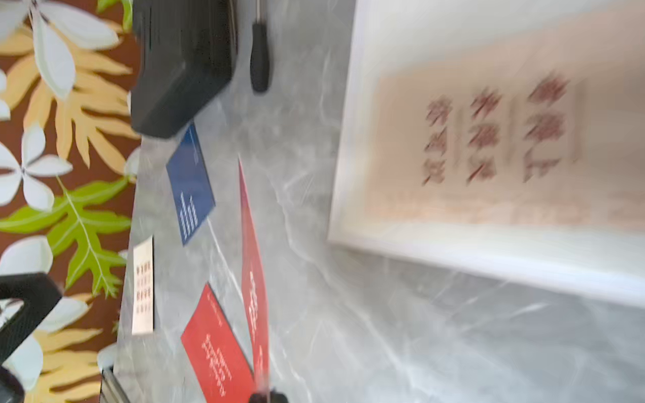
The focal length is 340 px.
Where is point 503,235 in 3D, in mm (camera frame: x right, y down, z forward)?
(92, 17, 197)

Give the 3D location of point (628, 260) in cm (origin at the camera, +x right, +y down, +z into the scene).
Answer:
(12.9, 2.5, 17.2)

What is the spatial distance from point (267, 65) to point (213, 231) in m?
0.187

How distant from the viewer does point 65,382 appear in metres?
0.575

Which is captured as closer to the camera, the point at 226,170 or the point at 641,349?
the point at 641,349

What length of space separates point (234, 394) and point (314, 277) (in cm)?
16.1

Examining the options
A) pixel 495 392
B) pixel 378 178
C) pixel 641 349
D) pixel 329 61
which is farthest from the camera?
pixel 329 61

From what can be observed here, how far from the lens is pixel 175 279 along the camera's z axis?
455 mm

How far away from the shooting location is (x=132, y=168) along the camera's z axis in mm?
664

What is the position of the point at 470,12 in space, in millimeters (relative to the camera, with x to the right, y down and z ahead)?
(83, -102, 221)

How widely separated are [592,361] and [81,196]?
724 mm

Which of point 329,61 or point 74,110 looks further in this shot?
point 74,110

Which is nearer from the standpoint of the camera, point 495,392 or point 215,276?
point 495,392

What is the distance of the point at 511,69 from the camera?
0.665 feet

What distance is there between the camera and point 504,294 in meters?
0.200

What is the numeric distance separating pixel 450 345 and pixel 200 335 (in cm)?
29.7

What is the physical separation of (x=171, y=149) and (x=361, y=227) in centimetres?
37.9

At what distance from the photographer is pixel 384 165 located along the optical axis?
9.81 inches

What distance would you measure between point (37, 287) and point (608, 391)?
25.7cm

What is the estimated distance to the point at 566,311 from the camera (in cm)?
18.3

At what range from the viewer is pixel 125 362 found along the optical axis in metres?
0.556

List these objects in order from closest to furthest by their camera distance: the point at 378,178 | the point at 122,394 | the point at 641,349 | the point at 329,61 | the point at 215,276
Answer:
1. the point at 641,349
2. the point at 378,178
3. the point at 329,61
4. the point at 215,276
5. the point at 122,394

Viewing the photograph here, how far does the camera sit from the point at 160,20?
1.395 feet
